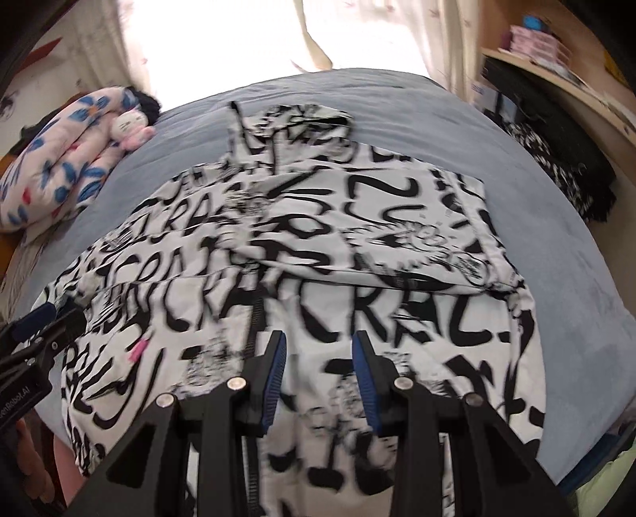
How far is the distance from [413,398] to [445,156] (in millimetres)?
445

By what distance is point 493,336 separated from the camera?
6.92 inches

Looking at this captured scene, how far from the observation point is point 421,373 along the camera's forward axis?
0.16m

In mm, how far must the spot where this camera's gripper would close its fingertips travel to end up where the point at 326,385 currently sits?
64

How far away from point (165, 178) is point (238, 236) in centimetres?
36.1

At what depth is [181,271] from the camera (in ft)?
0.94

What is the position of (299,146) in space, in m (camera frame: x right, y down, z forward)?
(-0.035, -0.233, 0.402)

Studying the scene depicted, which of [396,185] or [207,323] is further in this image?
[396,185]

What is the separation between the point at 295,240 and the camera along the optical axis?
10.54 inches

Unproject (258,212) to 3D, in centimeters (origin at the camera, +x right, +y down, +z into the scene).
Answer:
(-8.1, -8.3, 31.9)

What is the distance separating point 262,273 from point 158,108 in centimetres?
126.1

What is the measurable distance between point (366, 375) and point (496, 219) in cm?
31.5

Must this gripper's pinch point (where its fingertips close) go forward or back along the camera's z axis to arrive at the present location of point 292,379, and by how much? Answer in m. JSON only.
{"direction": "forward", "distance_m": 0.044}

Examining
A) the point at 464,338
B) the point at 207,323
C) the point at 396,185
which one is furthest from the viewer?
the point at 396,185

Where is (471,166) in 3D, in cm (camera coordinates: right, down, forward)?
(27.7, -19.6, 34.8)

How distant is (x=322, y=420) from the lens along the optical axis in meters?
0.15

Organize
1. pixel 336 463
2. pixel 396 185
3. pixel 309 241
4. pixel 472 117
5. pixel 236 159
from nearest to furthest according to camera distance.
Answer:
pixel 336 463
pixel 309 241
pixel 396 185
pixel 236 159
pixel 472 117

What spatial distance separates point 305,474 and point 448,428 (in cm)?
11.3

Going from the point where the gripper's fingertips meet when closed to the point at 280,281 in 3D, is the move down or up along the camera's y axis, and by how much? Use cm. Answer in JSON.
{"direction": "up", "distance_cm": 2.9}

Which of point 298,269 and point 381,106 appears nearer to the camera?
point 298,269

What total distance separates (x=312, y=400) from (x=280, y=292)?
11.2 cm

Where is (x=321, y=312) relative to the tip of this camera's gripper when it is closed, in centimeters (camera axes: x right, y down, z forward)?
(0.2, 0.0, 9.7)

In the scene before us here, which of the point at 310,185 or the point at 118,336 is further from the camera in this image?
the point at 310,185

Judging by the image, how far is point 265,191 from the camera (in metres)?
0.34

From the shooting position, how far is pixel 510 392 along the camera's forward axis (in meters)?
0.14

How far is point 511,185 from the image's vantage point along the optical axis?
0.31m

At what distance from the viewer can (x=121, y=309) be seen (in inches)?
9.98
